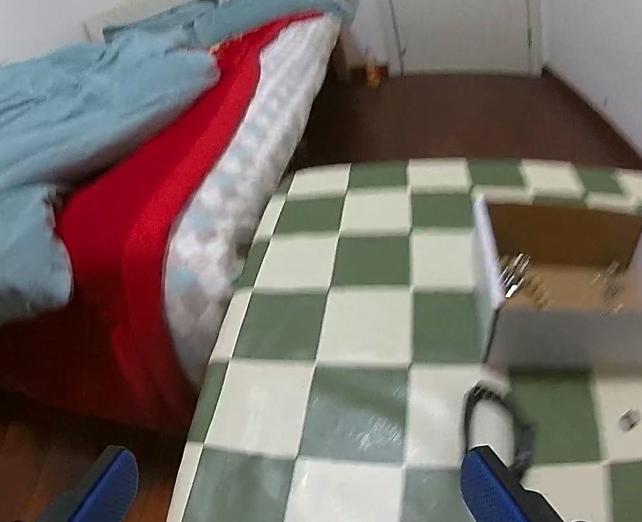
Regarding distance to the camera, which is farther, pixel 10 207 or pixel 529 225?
pixel 10 207

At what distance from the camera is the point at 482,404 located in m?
0.248

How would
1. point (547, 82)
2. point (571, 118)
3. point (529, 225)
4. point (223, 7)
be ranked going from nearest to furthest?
point (529, 225), point (571, 118), point (223, 7), point (547, 82)

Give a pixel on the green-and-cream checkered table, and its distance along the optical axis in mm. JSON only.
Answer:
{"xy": [358, 359], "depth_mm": 296}

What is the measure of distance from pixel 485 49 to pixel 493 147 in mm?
1037

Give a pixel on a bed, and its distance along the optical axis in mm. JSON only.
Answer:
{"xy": [139, 166], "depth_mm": 549}

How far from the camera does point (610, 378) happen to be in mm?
236

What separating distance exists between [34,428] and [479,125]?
187.5 cm

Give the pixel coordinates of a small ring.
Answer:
(630, 421)

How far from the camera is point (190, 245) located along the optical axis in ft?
1.394

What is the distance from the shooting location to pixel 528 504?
69 millimetres

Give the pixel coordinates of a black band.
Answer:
[493, 417]

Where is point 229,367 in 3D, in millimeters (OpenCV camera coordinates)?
(-76, 87, 313)

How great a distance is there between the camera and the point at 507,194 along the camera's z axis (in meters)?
0.415

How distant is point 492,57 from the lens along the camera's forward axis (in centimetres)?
192.9

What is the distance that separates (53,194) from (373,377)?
0.512 m

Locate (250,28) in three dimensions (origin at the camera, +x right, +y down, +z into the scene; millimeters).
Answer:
(-286, -1056, 1528)

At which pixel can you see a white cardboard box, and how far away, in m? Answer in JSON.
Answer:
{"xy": [590, 321], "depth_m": 0.212}

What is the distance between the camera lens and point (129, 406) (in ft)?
1.662

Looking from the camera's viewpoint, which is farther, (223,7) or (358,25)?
(358,25)

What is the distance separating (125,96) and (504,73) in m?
2.129

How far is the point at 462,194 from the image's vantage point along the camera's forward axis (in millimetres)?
428
